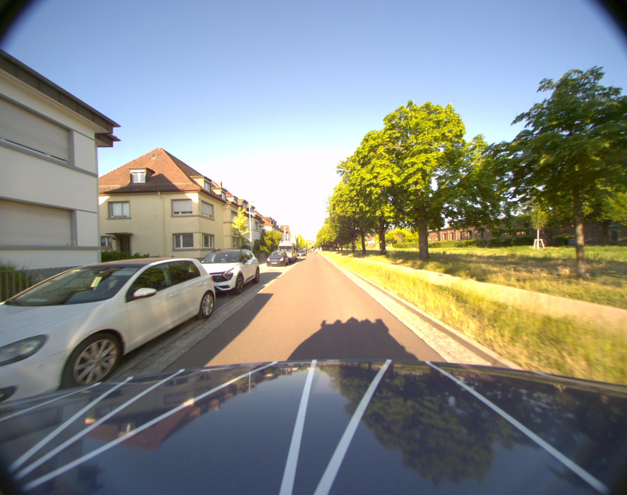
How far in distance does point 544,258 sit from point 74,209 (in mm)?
22625

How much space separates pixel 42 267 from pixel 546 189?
57.3 feet

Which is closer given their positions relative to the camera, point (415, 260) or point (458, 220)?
point (415, 260)

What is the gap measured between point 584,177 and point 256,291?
461 inches

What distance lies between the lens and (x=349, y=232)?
4633 centimetres

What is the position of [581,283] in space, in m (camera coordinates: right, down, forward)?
(7.07, 0.89, 5.84)

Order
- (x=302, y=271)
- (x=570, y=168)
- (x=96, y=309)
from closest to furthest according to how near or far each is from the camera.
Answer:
1. (x=96, y=309)
2. (x=570, y=168)
3. (x=302, y=271)

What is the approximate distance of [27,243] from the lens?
7139 mm

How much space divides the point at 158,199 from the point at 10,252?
561 inches

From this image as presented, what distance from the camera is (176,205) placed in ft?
63.8

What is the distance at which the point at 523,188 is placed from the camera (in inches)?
325

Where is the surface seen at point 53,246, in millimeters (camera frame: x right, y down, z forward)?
(-9279, -119, 7824)

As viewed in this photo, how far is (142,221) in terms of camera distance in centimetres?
1932

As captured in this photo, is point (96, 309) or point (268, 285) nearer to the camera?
point (96, 309)

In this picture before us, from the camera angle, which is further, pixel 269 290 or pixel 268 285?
pixel 268 285

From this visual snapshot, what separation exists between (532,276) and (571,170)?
334 cm

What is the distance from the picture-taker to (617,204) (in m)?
19.2

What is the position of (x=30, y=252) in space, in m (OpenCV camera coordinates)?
(-9.09, 0.08, 7.04)

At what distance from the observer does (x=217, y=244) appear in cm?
2281

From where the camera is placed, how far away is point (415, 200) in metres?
15.2

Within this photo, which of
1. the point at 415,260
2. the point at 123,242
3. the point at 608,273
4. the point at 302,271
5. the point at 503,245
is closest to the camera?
the point at 608,273

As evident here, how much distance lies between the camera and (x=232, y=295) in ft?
24.3

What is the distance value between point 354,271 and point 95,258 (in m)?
12.3
